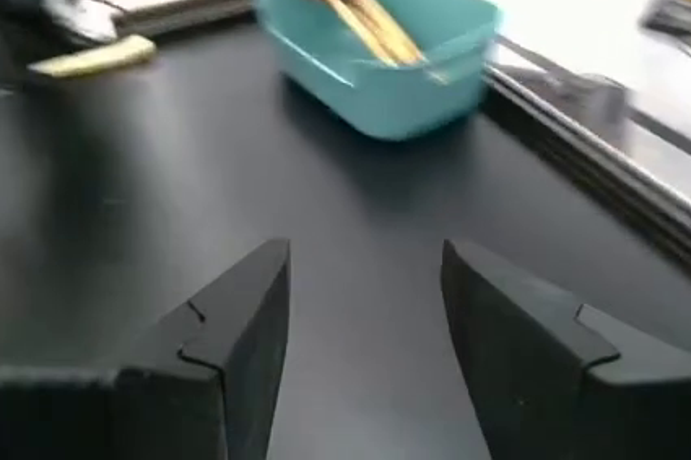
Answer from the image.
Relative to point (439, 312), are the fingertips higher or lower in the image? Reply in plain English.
In the image, the fingertips appear higher than point (439, 312).

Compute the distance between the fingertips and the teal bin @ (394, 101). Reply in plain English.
The teal bin is located 0.295 metres from the end effector's fingertips.

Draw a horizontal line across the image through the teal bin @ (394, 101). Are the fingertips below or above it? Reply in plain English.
In the image, the fingertips are below the teal bin @ (394, 101).

